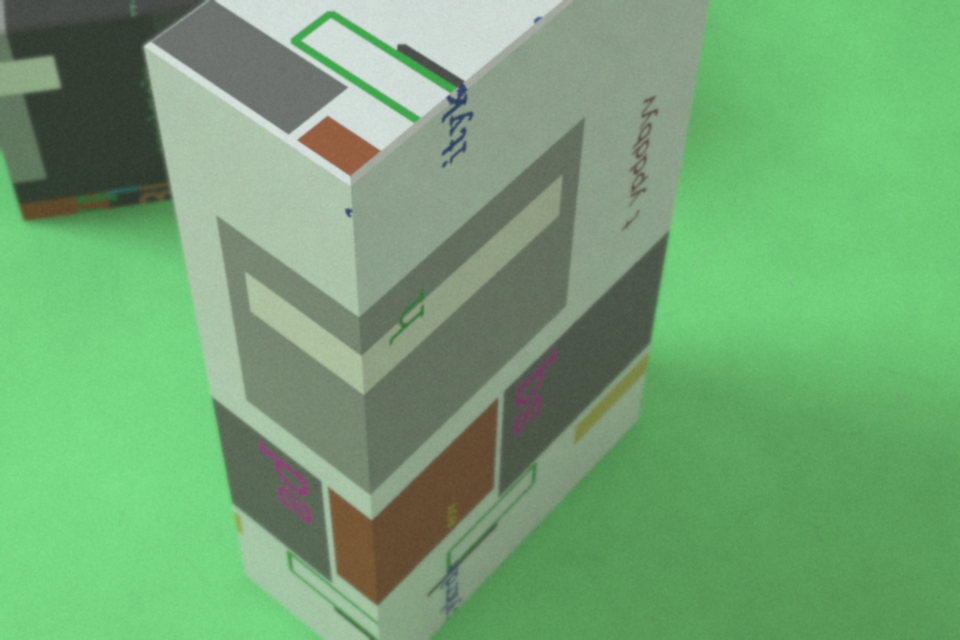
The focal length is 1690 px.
Input: If I'm looking through this camera, how far away is the spot at (124, 2) in meters? Digits only.
Output: 0.399
Input: Where along the depth axis is the spot at (455, 233), counting from the camera in meters? Digits only.
Output: 0.271
Input: Can you tell how far the spot at (442, 598) is from the camera in meters? Digits only.
Output: 0.367
Input: From the camera's point of view, is the spot at (178, 270) or the spot at (411, 491) farther away?
Output: spot at (178, 270)
Input: How far off is the spot at (946, 590) from whoever took this picture in meters? Digits only.
Output: 0.385
Input: What's the z-distance of the spot at (582, 471) from the camera in meters? Digits only.
Output: 0.398
Input: Estimate the true distance between the spot at (946, 590) and the spot at (582, 471). I need it in meters. Digits only.
Output: 0.087
